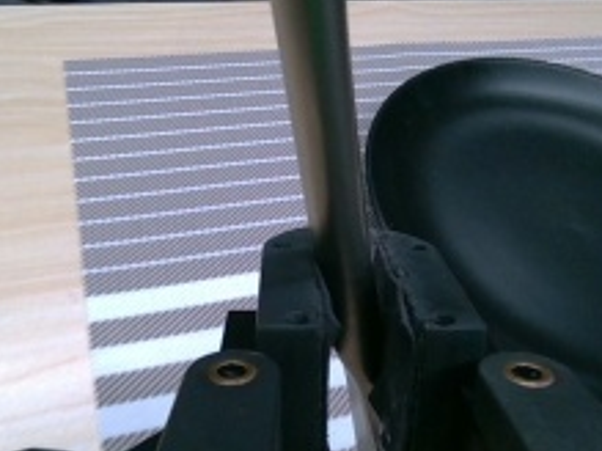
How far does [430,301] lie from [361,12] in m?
0.348

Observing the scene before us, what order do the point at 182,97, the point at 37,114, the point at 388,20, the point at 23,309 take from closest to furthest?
the point at 23,309, the point at 37,114, the point at 182,97, the point at 388,20

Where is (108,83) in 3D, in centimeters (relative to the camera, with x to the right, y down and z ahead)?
(-10.0, -7.3, 31.1)

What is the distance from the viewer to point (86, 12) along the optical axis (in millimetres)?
349

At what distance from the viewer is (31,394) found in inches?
7.87

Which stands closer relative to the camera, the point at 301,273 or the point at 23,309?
the point at 301,273

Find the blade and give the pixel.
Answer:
(320, 130)

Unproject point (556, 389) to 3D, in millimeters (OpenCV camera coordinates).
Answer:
(29, 19, 67)

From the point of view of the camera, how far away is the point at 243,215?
266mm

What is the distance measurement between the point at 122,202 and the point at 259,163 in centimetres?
6.8

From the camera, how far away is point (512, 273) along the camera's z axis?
0.258 metres

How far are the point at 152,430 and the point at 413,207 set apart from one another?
0.144 metres

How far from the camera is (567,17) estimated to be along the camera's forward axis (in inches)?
17.23

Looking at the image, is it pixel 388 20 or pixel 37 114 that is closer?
pixel 37 114

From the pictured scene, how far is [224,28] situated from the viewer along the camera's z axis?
0.359 m

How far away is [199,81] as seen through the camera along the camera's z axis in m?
0.324

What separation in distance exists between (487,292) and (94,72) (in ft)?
0.738

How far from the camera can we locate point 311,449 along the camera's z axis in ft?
0.255
